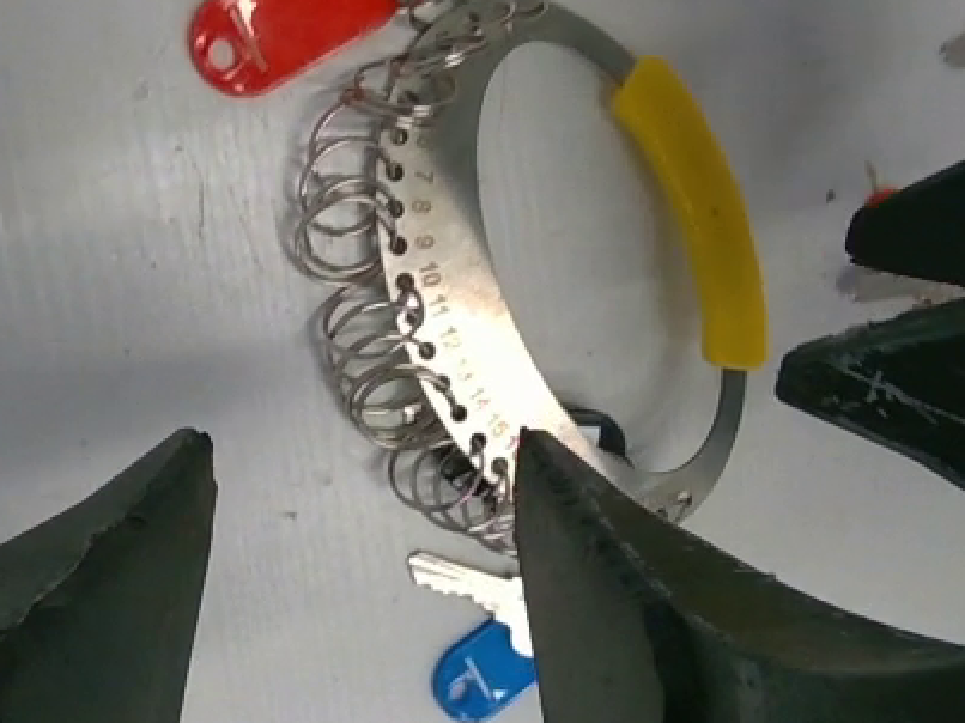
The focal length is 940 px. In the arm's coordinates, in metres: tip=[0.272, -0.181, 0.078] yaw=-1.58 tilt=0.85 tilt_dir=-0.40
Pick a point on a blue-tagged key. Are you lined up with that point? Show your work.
Blue-tagged key: at (475, 671)
Going straight down, the gripper lands at: (260, 386)
Offset right in the image ≈ 0.055 m
Offset up in the image ≈ -0.075 m
Image right, in the arm's axes = (cos(yaw), sin(yaw)) = (cos(-1.58), sin(-1.58)) = (-0.009, -1.000)
Image up, in the arm's axes = (-sin(yaw), cos(yaw)) = (1.000, -0.009)
Move = offset right × image right + offset up × image up = 0.055 × (-0.009, -1.000) + (-0.075) × (1.000, -0.009) = (-0.075, -0.054) m
Target = tip + move = (0.272, -0.181) + (-0.075, -0.054) = (0.197, -0.235) m
Distance to move = √((-0.075)² + (-0.054)²) = 0.092 m
Lined up (within 0.02 m)? 0.092 ≥ 0.02, so no
